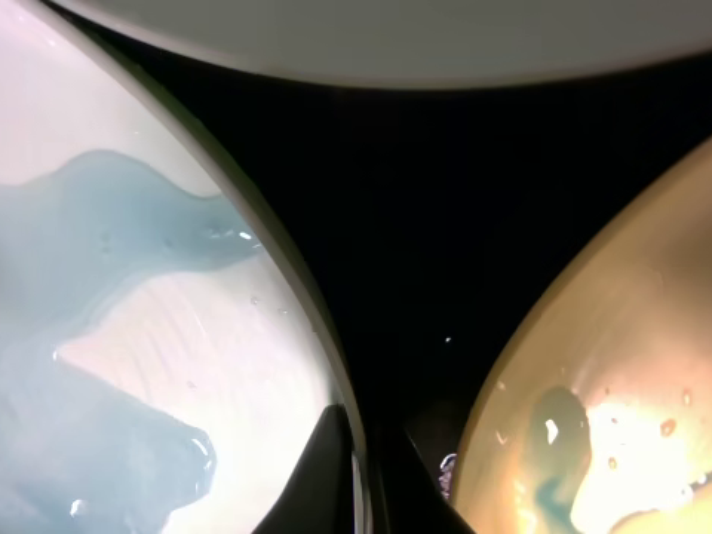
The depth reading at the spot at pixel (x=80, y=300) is 106mm.
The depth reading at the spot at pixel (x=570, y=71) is 77mm.
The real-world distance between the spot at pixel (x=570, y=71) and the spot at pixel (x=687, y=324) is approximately 49mm.
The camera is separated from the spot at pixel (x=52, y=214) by 99mm.
